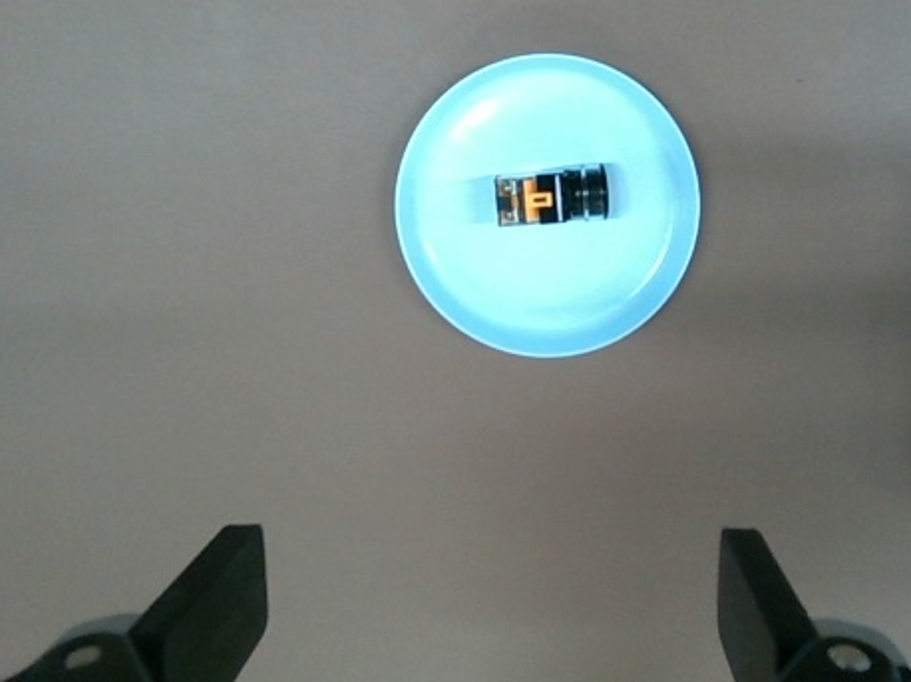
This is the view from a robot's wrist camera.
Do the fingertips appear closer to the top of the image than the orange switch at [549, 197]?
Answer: No
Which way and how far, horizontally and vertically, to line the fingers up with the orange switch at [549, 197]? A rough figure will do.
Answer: Right by 0.01 m, up by 0.08 m
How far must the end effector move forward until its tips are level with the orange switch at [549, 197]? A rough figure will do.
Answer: 0.29 m
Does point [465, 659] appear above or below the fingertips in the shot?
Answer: Below
